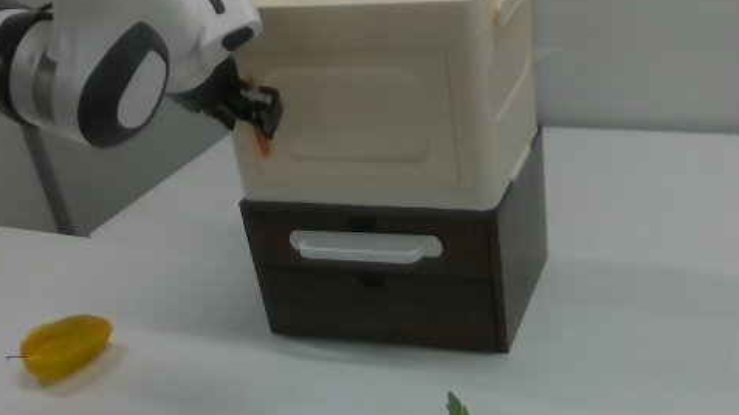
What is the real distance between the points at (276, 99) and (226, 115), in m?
0.115
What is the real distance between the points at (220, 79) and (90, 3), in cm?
19.7
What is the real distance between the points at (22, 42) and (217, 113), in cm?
30.2
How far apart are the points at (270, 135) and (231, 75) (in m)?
0.132
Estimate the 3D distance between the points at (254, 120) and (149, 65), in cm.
23.8
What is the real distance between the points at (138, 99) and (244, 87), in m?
0.198
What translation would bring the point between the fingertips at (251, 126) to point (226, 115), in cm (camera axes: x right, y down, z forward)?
-2.8, -1.1, -0.7
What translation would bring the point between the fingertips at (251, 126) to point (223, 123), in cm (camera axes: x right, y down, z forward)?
-3.1, -0.2, -0.9
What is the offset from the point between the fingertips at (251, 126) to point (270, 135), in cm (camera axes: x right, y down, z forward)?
2.5, 1.5, -1.8
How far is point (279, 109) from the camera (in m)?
1.042
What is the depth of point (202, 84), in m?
0.940
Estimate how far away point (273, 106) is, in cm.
100.8
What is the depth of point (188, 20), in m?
0.865
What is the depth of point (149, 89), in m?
0.825
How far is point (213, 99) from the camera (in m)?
0.967
